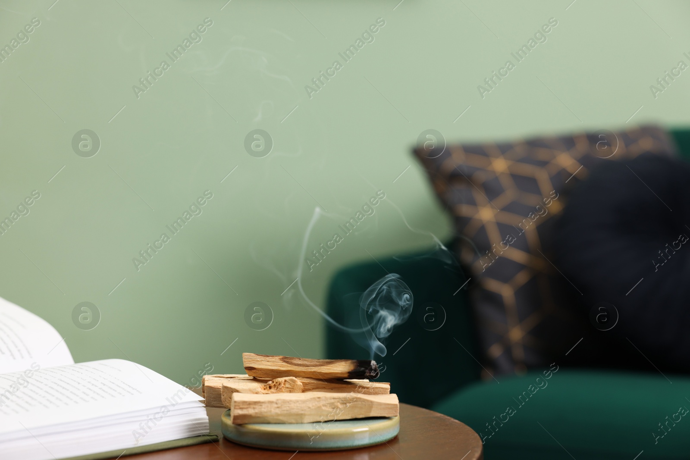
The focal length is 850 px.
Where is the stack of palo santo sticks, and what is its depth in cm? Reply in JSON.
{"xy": [299, 390], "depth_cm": 54.8}
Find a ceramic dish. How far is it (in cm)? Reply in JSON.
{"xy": [313, 434], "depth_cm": 50.4}
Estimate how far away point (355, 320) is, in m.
0.812
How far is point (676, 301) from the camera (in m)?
0.801
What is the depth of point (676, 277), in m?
0.812
